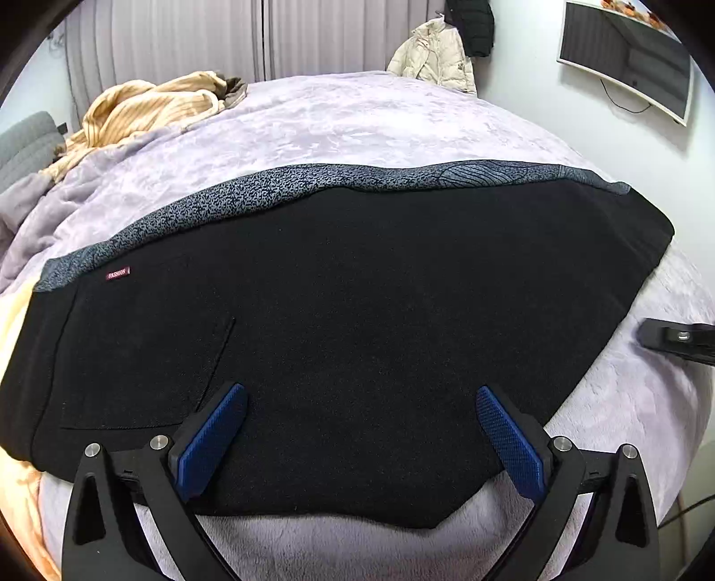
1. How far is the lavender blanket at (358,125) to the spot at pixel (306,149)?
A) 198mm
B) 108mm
B) 108mm
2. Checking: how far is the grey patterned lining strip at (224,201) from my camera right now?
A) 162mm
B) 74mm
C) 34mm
A) 162mm
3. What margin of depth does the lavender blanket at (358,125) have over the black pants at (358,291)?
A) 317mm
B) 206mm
B) 206mm
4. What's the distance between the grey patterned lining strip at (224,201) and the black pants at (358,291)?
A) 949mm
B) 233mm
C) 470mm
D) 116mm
D) 116mm
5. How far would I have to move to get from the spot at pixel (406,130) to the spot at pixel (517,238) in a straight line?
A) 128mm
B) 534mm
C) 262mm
C) 262mm
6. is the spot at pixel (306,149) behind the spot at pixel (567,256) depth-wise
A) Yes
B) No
A) Yes
